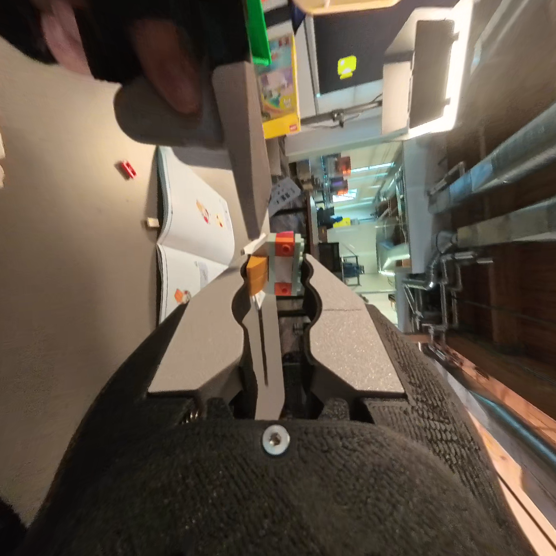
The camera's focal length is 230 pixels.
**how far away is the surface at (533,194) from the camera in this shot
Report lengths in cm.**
The camera sees the surface at (533,194) at a depth of 282.3cm.

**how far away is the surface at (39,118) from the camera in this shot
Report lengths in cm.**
The camera sees the surface at (39,118) at a depth of 16.2cm.

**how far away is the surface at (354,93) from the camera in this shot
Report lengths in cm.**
The camera sees the surface at (354,93) at a depth of 419.6cm.

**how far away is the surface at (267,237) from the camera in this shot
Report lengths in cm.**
The camera sees the surface at (267,237) at a depth of 12.6cm.

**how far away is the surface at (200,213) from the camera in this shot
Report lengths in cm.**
The camera sees the surface at (200,213) at a depth of 32.5cm.

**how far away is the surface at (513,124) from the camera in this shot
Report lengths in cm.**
The camera sees the surface at (513,124) at a depth of 287.5cm.

